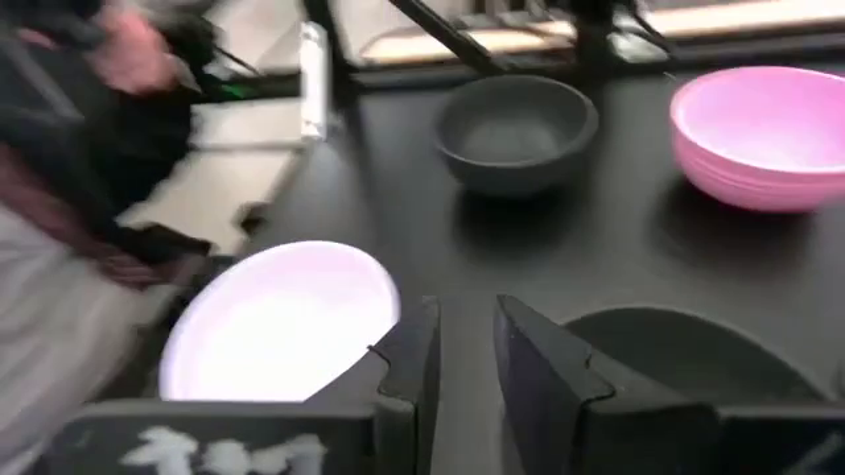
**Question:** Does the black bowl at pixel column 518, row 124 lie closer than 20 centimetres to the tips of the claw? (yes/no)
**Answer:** no

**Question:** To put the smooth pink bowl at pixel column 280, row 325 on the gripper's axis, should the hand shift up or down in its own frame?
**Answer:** down

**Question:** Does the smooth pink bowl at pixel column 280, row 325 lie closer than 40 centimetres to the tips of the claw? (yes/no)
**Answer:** yes

